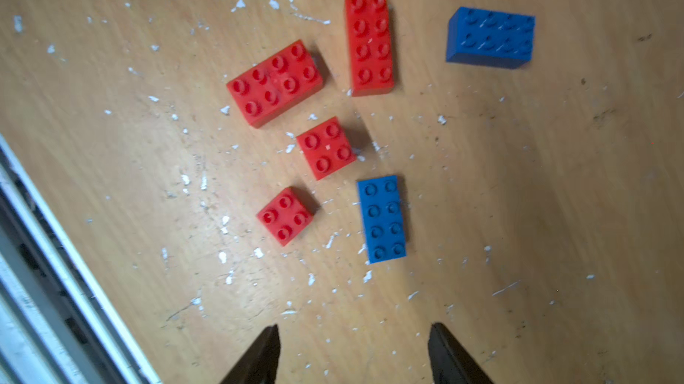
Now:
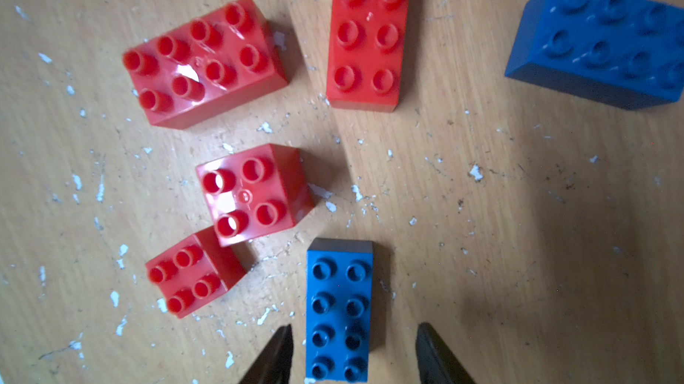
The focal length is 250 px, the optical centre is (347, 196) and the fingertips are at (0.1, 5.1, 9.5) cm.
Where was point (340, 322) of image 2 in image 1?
[385, 220]
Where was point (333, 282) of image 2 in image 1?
[377, 197]
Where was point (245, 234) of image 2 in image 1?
[332, 168]
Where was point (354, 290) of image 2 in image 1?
[390, 198]
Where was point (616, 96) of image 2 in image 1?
[504, 63]
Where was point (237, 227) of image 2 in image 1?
[327, 164]
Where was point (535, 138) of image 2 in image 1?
[469, 93]
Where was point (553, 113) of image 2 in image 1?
[476, 77]
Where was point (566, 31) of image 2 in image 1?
[471, 33]
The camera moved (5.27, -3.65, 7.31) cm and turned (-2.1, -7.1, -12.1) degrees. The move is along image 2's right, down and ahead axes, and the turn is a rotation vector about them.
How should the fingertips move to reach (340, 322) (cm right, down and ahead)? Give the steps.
Match in image 1: (385, 220)
Lens distortion: small
With the camera's turn undone = (385, 220) rotated by (2.1, 7.1, 12.1) degrees = (412, 222)
Parallax in y = 222 − 322 = -100 px
Pixels from centre = 222 − 196 = 26 px
Depth = (focal length × move down − pixels from centre × move ahead) ÷ parallax = (250 × (-3.65) − 26 × 7.31) ÷ (-100) = (-912.5 − 190.06) ÷ (-100) = -1102.56 ÷ (-100) = 11.0 cm
Right of the camera ≈ -0.3 cm
Down from the camera ≈ 5.2 cm
Offset = (right, down, depth) − fingertips = (-0.3, 5.2, 11.0) − (0.1, 5.1, 9.5) = (-0.4, 0.1, 1.5) cm
Would closing now pinch that exact spot? maybe
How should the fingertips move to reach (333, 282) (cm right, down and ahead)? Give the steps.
Match in image 1: (377, 197)
Lens distortion: small
With the camera's turn undone = (377, 197) rotated by (2.1, 7.1, 12.1) degrees = (409, 198)
Parallax in y = 198 − 282 = -84 px
Pixels from centre = 198 − 196 = 2 px
Depth = (focal length × move down − pixels from centre × move ahead) ÷ parallax = (250 × (-3.65) − 2 × 7.31) ÷ (-84) = (-912.5 − 14.62) ÷ (-84) = -927.12 ÷ (-84) = 11.0 cm
Right of the camera ≈ -0.6 cm
Down from the camera ≈ 3.5 cm
Offset = (right, down, depth) − fingertips = (-0.6, 3.5, 11.0) − (0.1, 5.1, 9.5) = (-0.7, -1.6, 1.5) cm
Would closing now pinch that exact spot? no
